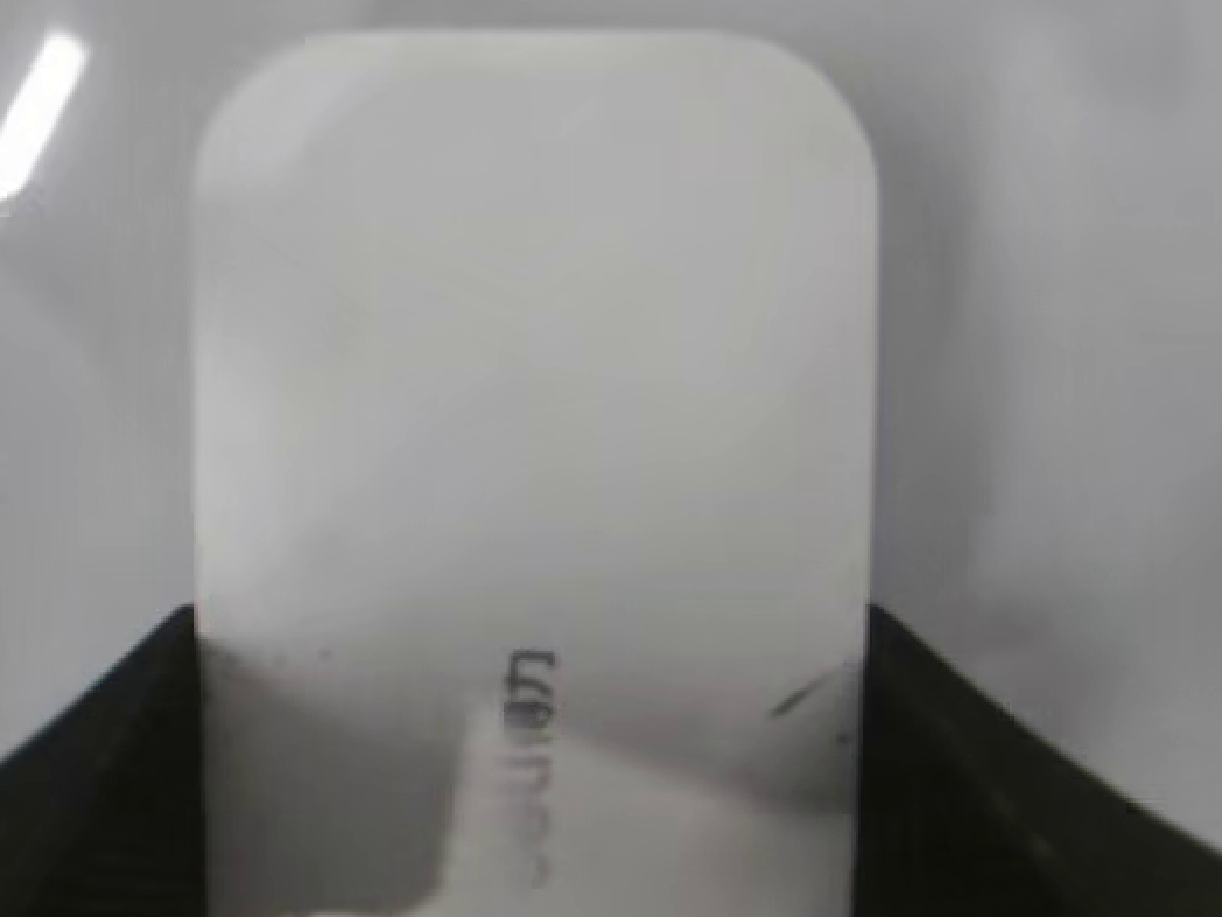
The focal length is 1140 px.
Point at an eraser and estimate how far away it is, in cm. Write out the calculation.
Position in the image: (537, 505)
Edge pixels: (197, 534), (868, 534)
Apparent size = 868 - 197 = 671 px
Real size: about 6.4 cm
Depth = focal length * real size / apparent size = 1140 * 6.4 / 671 = 10.9 cm
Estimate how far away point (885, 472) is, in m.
0.142
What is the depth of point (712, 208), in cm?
10.5
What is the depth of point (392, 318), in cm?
10.6
